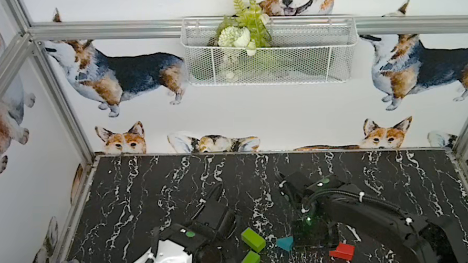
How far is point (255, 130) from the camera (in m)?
1.237
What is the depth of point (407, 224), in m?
0.592
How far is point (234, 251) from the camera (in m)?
0.802
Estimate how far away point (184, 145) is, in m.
1.263
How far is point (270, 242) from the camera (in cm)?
103.0
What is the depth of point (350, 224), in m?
0.669
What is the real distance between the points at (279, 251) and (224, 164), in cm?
35.0
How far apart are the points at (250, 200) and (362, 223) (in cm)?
52.5
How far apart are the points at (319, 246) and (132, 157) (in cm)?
69.8
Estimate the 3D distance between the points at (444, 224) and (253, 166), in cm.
71.7
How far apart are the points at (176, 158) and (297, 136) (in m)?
0.392
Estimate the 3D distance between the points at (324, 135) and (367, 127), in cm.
13.3
